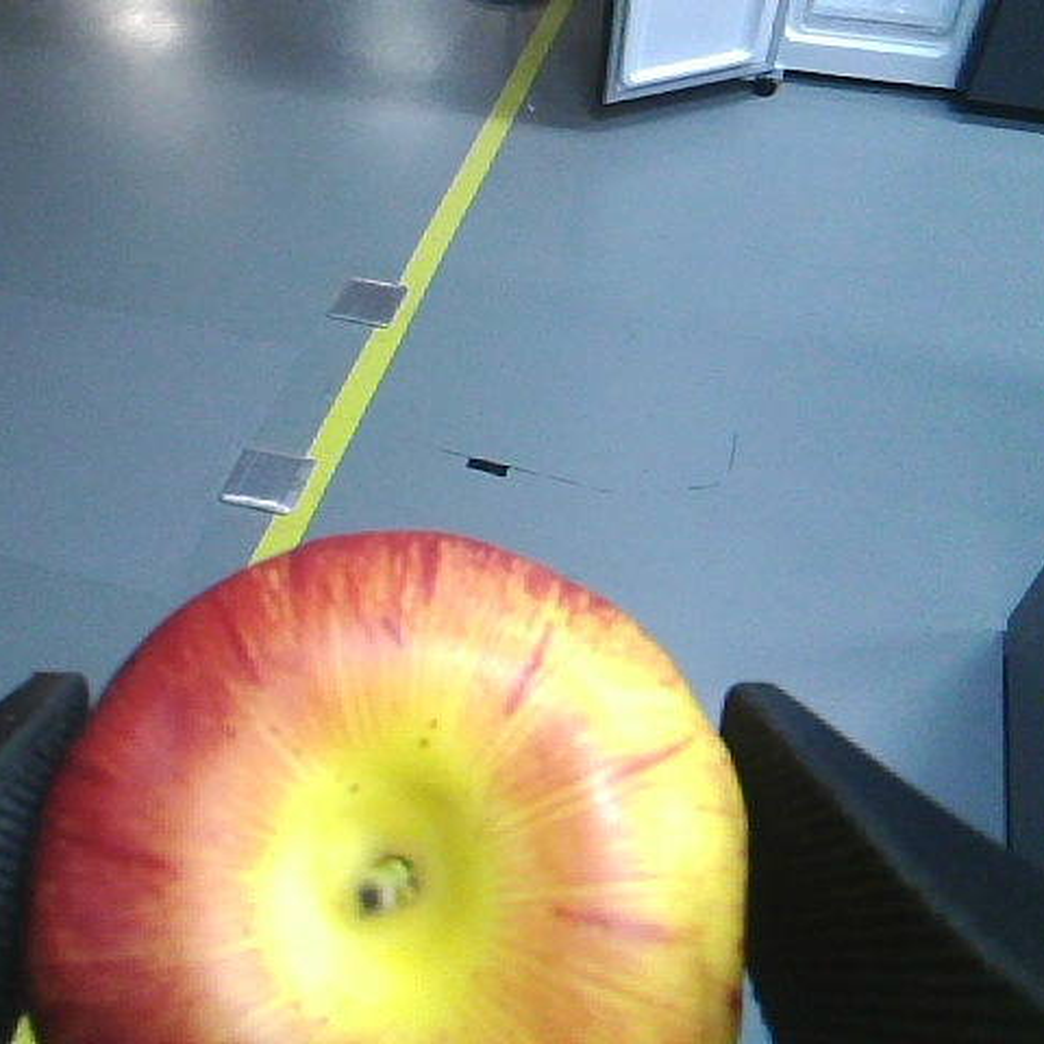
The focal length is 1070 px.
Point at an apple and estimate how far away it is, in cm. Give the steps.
Location: (396, 794)
Endpoints: (53, 788), (738, 788)
Apparent span = 738 - 53 = 685 px
Real span ≈ 6.9 cm
Depth = focal length × real span / apparent span = 1070 × 6.9 / 685 = 10.8 cm
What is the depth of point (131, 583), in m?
1.526
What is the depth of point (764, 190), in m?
2.065
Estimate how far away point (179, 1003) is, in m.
0.097
